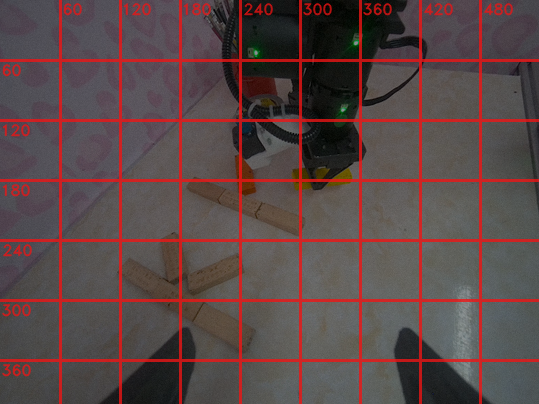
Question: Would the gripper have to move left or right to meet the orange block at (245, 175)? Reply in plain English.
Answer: Left.

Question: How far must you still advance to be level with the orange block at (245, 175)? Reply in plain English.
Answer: Approx. 13.2 in.

